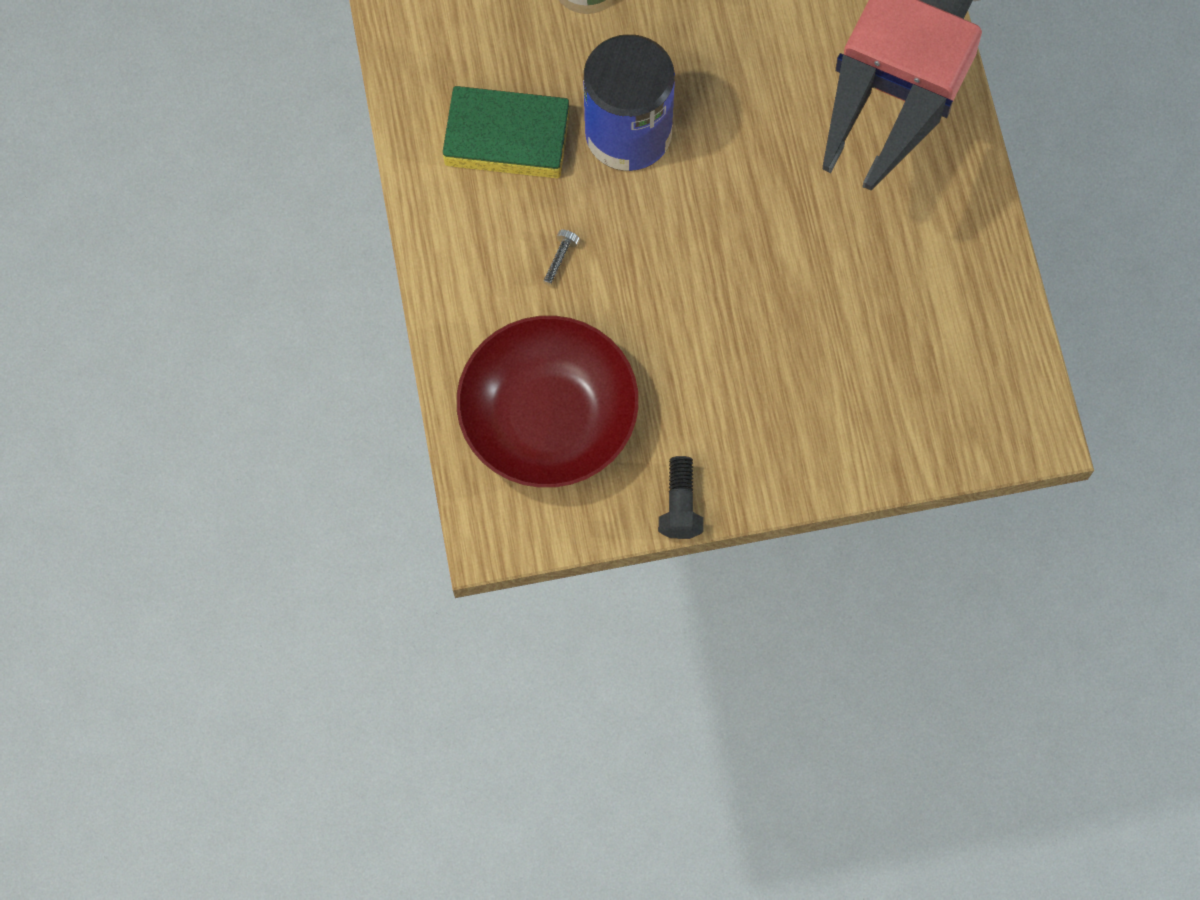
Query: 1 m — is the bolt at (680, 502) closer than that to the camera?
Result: no
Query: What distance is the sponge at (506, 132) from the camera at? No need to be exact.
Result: ~1.8 m
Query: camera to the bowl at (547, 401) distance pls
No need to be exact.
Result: ~1.8 m
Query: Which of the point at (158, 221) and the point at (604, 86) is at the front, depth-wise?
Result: the point at (604, 86)
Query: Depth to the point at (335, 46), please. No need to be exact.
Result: ~2.8 m
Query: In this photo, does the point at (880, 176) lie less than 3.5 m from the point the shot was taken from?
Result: yes
